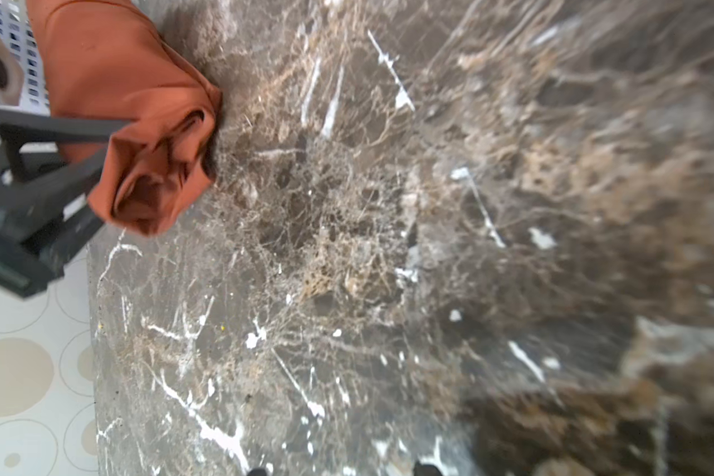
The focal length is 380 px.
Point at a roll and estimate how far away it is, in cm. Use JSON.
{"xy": [133, 98], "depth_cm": 20.8}
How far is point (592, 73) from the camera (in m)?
0.08
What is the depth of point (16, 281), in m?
0.21
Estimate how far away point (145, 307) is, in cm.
33.4
